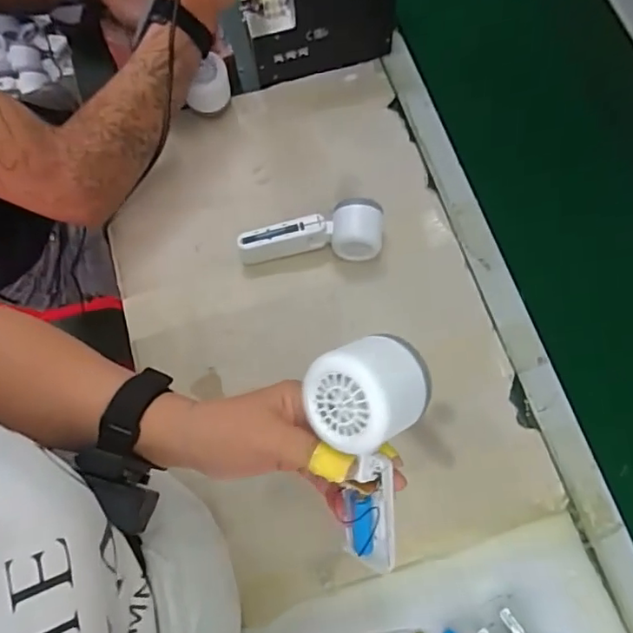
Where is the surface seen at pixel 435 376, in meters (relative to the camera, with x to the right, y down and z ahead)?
(0.133, 0.068, 0.625)

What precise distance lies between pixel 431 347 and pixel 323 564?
0.262 m

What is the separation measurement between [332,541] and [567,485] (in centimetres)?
24.8

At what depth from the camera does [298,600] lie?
21.43 inches

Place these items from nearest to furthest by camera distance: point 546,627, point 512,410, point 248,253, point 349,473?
point 349,473 < point 546,627 < point 512,410 < point 248,253

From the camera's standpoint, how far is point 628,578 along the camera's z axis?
53.0 cm

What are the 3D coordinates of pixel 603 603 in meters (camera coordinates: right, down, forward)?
(0.278, 0.278, 0.521)

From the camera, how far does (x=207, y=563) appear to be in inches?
16.86

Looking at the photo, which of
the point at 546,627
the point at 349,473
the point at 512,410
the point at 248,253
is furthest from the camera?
the point at 248,253

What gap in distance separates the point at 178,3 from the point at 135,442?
0.486 meters

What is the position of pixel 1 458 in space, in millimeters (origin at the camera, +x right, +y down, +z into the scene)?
(-138, 63, 245)

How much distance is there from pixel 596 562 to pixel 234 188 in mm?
582

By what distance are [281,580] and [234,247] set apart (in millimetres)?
377

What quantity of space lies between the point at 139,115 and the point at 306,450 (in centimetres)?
43.9

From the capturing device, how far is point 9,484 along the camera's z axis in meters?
0.238

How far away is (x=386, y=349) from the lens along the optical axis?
31.5 cm

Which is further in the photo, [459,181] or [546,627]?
[459,181]

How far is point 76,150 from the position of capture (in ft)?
1.922

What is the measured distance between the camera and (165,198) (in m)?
0.709

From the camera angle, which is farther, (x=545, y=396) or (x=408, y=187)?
(x=408, y=187)

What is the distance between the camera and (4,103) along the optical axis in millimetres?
560

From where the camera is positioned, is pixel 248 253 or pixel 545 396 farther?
pixel 248 253

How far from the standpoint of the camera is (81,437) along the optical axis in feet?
1.153
